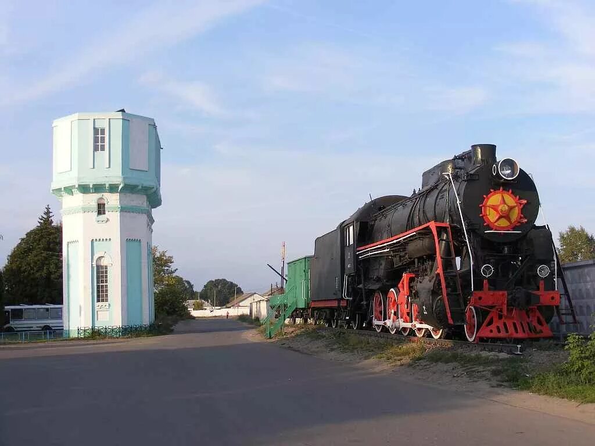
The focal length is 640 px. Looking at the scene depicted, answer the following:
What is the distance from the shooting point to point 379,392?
32.8 feet

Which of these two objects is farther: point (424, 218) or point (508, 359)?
point (424, 218)

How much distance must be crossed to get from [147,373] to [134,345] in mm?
12264

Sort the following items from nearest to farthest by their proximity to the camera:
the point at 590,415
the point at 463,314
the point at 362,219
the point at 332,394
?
the point at 590,415 < the point at 332,394 < the point at 463,314 < the point at 362,219

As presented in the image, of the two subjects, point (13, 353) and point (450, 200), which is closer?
point (450, 200)

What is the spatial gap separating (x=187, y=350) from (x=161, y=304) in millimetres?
45653

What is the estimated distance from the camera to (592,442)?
246 inches

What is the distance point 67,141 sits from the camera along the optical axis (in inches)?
1260

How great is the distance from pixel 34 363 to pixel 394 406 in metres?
12.5

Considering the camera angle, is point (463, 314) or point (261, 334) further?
point (261, 334)

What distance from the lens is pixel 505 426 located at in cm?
711

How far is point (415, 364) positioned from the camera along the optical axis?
42.1ft

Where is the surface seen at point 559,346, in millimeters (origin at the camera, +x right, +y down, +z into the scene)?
(5022, 2363, 12156)

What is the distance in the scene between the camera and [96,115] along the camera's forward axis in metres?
31.7

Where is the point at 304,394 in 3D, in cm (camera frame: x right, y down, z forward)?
(11, 269, 998)

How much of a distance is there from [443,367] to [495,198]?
13.6ft

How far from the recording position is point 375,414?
8.09 metres

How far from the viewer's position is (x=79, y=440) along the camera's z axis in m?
7.05

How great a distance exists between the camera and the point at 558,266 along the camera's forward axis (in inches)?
555

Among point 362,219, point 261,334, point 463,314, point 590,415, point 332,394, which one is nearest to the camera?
point 590,415

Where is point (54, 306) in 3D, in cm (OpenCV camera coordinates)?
(-1700, 587, 4441)

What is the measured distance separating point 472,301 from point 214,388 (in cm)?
565

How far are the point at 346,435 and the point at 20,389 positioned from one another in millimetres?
7471
